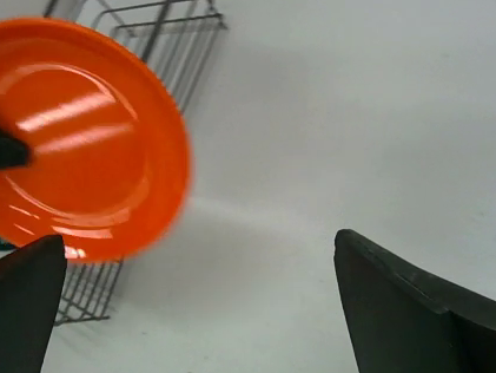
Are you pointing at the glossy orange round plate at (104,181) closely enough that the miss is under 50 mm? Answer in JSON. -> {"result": false}
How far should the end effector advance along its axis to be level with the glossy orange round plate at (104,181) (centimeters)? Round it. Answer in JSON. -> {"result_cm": 9}
